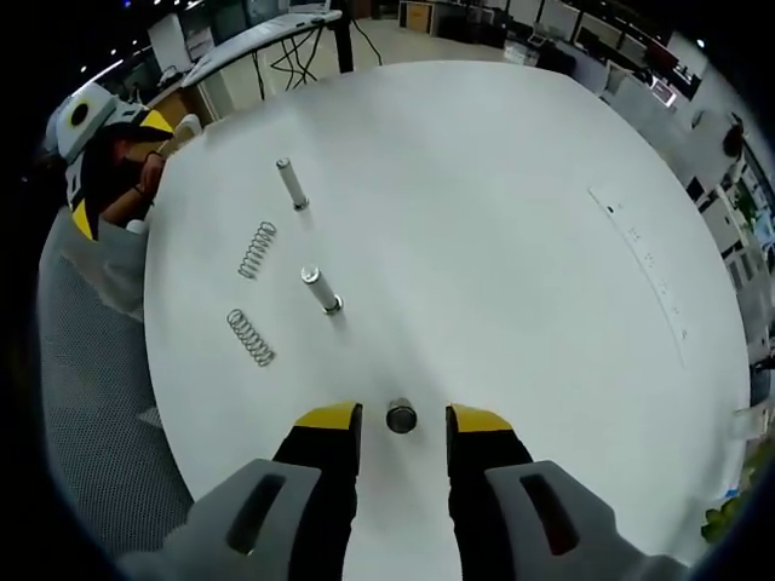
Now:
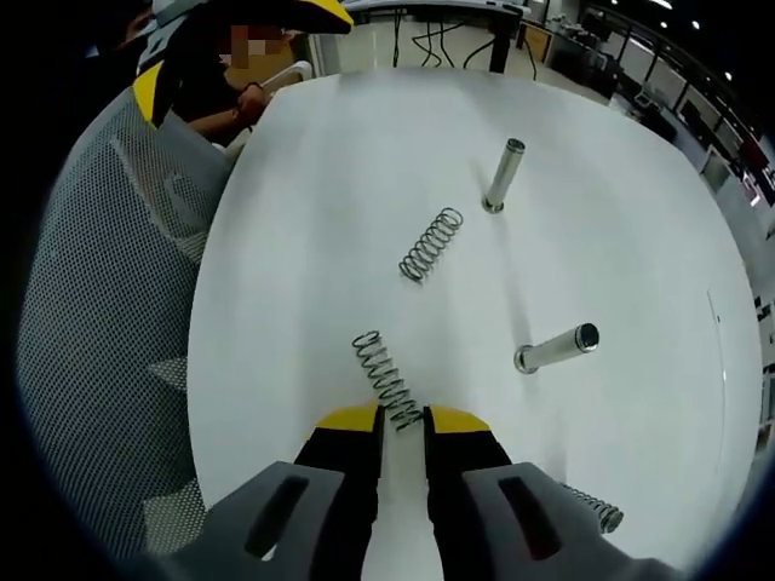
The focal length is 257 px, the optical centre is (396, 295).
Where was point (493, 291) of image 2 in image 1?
[304, 265]
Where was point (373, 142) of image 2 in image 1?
[228, 188]
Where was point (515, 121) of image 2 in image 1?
[339, 120]
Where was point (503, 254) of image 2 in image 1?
[311, 237]
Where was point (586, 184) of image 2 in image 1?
[401, 147]
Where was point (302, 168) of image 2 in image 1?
[188, 227]
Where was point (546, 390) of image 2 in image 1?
[358, 323]
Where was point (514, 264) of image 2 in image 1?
[319, 241]
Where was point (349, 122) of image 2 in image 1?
[213, 177]
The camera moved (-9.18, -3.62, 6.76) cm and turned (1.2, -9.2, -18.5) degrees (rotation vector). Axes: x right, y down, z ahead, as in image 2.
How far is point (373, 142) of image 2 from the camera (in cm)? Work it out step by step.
In image 1: (228, 188)
Lens distortion: too large to triangulate
Estimated depth ~ 20.5 cm
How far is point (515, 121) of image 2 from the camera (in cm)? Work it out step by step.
In image 1: (339, 120)
Lens distortion: too large to triangulate
Estimated depth ~ 22.7 cm
